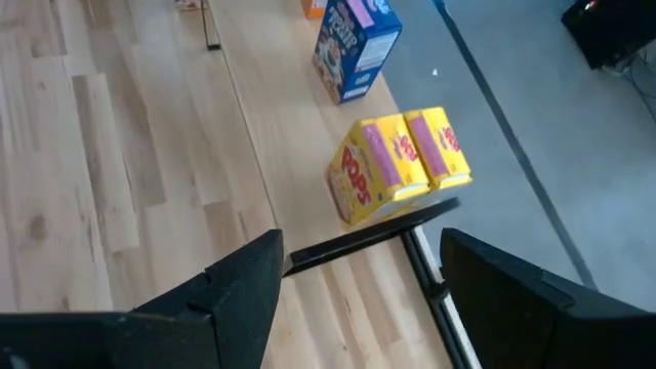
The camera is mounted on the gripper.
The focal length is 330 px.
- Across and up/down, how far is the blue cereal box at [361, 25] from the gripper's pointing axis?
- Shift 0.014 metres to the right and 0.087 metres up.
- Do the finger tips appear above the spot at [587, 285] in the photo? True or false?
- True.
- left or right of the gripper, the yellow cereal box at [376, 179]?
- From what I can see, right.
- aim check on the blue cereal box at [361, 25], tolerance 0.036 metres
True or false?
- false
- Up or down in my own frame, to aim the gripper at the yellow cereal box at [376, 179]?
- Shift down.
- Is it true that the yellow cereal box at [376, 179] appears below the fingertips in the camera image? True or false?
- False.
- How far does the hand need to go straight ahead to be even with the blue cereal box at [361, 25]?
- That'd be 0.248 metres.
